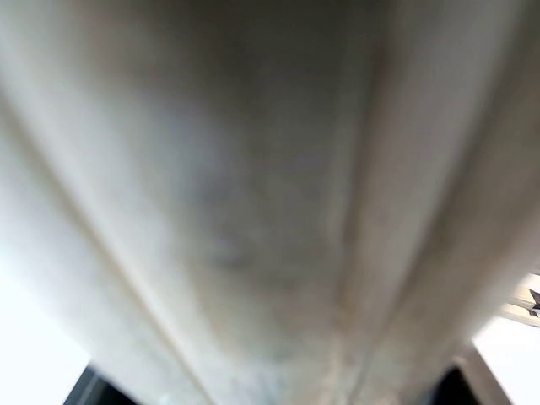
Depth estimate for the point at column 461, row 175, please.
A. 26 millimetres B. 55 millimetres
B. 55 millimetres
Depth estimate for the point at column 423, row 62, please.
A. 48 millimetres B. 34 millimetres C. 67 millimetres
A. 48 millimetres
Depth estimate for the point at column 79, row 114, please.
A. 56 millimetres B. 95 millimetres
A. 56 millimetres
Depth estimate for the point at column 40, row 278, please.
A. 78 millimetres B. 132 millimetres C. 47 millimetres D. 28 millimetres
A. 78 millimetres
